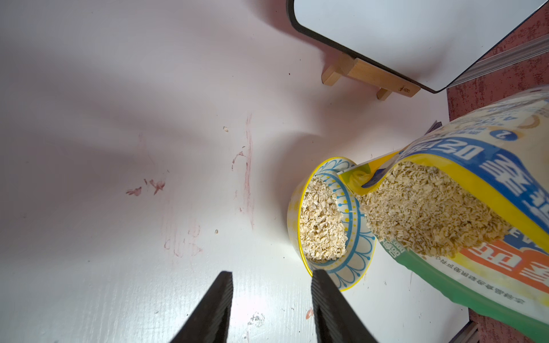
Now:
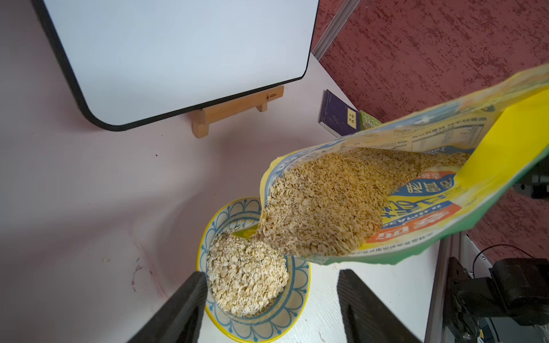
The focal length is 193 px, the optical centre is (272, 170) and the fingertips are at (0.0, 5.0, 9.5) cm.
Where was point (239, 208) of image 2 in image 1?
[342, 167]
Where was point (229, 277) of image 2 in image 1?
[313, 214]
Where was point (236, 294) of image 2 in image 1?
[308, 232]
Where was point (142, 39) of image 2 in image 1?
out of view
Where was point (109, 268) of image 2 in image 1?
[224, 139]
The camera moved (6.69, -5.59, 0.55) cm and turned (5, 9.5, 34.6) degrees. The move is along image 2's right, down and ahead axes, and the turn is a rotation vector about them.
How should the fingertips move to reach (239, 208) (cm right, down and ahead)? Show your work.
In image 1: (342, 167)
Lens distortion: small
Without the rotation = (342, 167) rotated by (-5, -9.5, -34.6) degrees = (301, 154)
Disparity in x = 301 - 239 = 62 px
Pixels from centre = 301 - 272 = 29 px
Depth = (focal length × move right - pixels from centre × move ahead) / disparity = (193 × 6.69 - 29 × 0.55) / 62 = (1291.17 - 15.95) / 62 = 1275.22 / 62 = 20.6 cm
Right of the camera ≈ -3.6 cm
Down from the camera ≈ 3.9 cm
From the fingertips = (right, down, depth) - fingertips = (-3.6, 3.9, 20.6) - (0.0, 5.0, 9.5) = (-3.6, -1.1, 11.1) cm
If I closed now, would that point be between the fingertips? no
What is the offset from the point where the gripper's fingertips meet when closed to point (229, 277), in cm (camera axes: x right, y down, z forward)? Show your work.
In image 1: (313, 214)
Lens distortion: small
Without the rotation = (313, 214) rotated by (-5, -9.5, -34.6) degrees = (305, 208)
Disparity in x = 305 - 229 = 76 px
Pixels from centre = 305 - 272 = 33 px
Depth = (focal length × move right - pixels from centre × move ahead) / disparity = (193 × 6.69 - 33 × 0.55) / 76 = (1291.17 - 18.15) / 76 = 1273.02 / 76 = 16.8 cm
Right of the camera ≈ -3.7 cm
Down from the camera ≈ 8.8 cm
From the fingertips = (right, down, depth) - fingertips = (-3.7, 8.8, 16.8) - (0.0, 5.0, 9.5) = (-3.7, 3.8, 7.3) cm
If I closed now, would that point be between the fingertips? no
